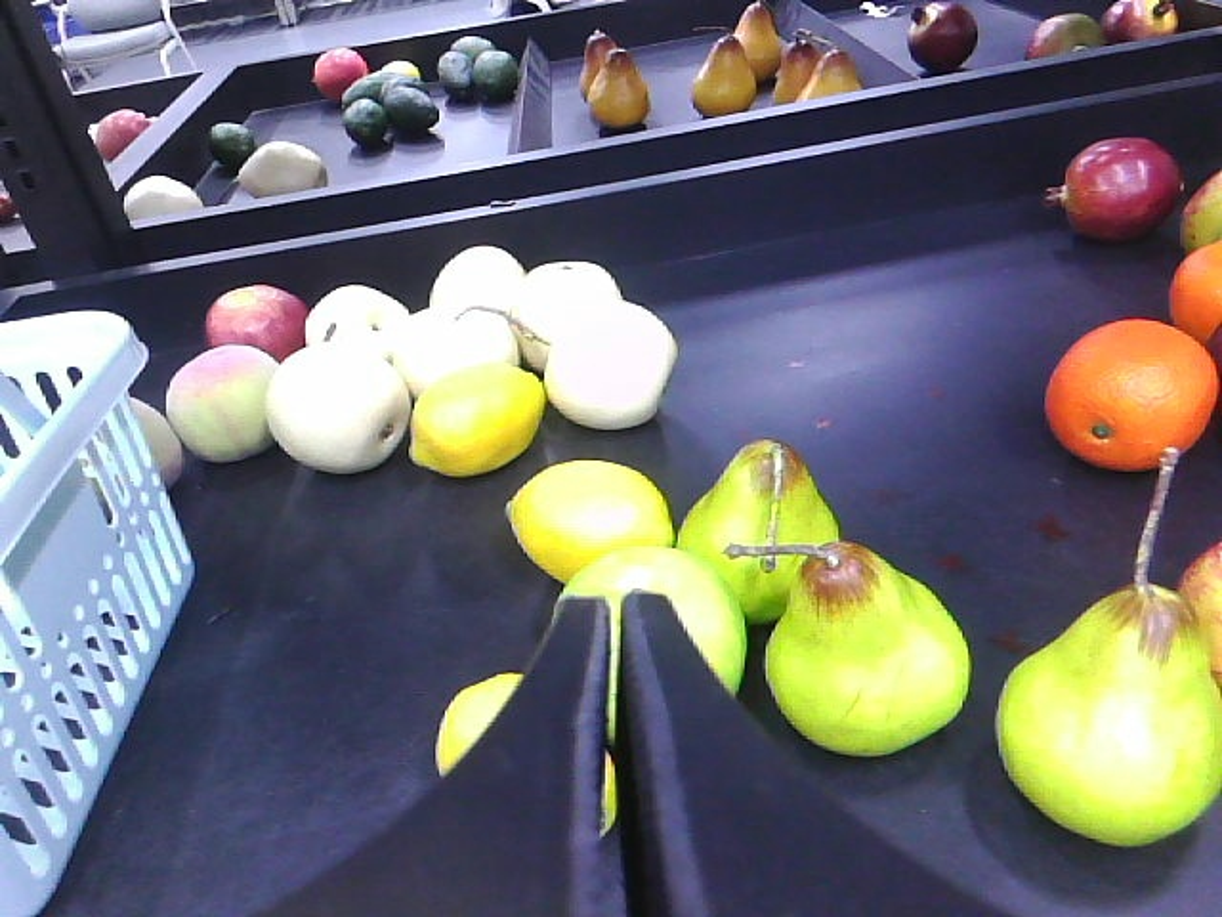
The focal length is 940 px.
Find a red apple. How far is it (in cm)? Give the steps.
Position in the image: (944, 33)
Edge pixels: (907, 37), (976, 37)
Size in pixels = 976 - 907 = 69 px
Physical size ~ 8.0 cm
Distance = focal length * physical size / size in pixels = 940 * 8.0 / 69 = 109.0 cm
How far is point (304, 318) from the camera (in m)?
0.717
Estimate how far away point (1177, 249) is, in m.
0.705
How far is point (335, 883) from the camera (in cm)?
6.1
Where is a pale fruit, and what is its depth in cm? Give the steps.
Position in the image: (587, 507)
Edge pixels: (517, 538), (657, 488)
Size in pixels = sqrt((657 - 517)**2 + (538 - 488)**2) = 149 px
Physical size ~ 7.6 cm
Distance = focal length * physical size / size in pixels = 940 * 7.6 / 149 = 47.9 cm
